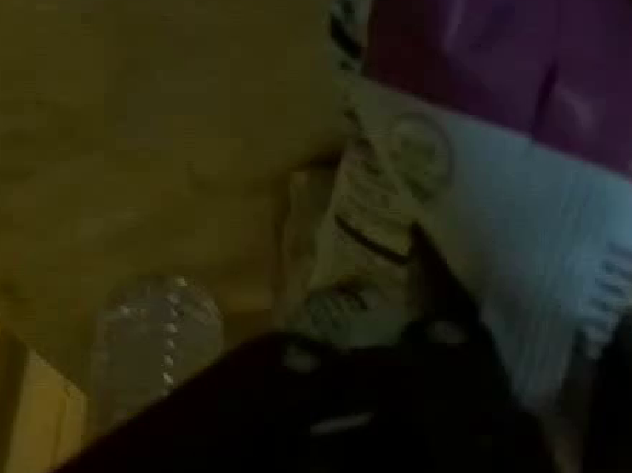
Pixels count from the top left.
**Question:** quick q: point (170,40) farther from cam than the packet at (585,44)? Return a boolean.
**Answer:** True

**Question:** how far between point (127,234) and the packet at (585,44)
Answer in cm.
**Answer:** 39.4 cm

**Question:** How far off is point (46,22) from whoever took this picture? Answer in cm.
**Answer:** It's roughly 40.8 cm from the lens.

